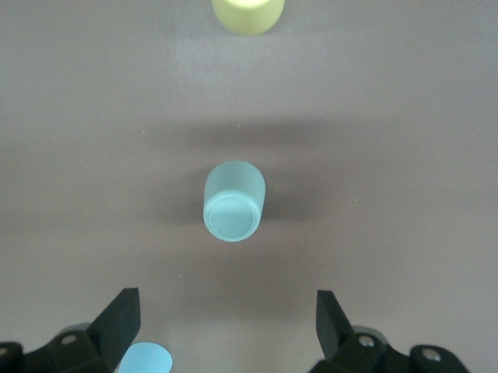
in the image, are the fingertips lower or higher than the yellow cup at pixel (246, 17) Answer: lower
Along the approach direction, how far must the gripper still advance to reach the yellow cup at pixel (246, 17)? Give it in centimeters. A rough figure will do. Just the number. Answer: 12
